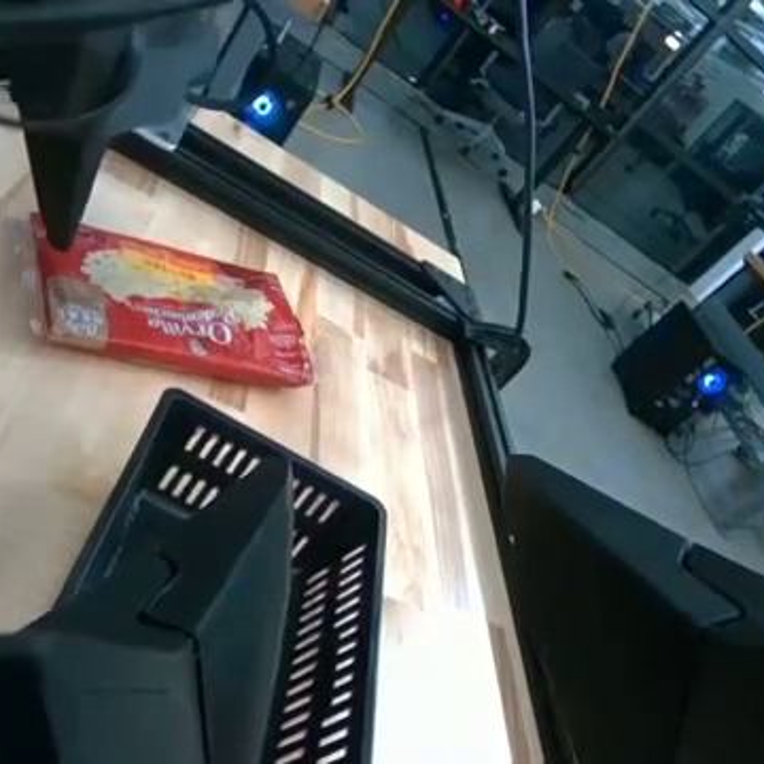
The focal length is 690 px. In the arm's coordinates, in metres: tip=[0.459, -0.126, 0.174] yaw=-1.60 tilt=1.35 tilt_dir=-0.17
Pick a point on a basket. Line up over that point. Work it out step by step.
Basket: pixel (349, 557)
Where the gripper would land: below the image
Gap right in the image ≈ 0.077 m
Gap up in the image ≈ 0.126 m
Image right, in the arm's axes = (cos(yaw), sin(yaw)) = (cos(-1.60), sin(-1.60)) = (-0.029, -1.000)
Image up, in the arm's axes = (-sin(yaw), cos(yaw)) = (1.000, -0.029)
Move = gap right * image right + gap up * image up = 0.077 * (-0.029, -1.000) + 0.126 * (1.000, -0.029) = (0.124, -0.081) m
Target = tip + move = (0.459, -0.126) + (0.124, -0.081) = (0.583, -0.207) m
Length of the move = sqrt(0.124^2 + (-0.081)^2) = 0.148 m
Lined up to begin with (within 0.02 m)? 0.148 >= 0.02, so no
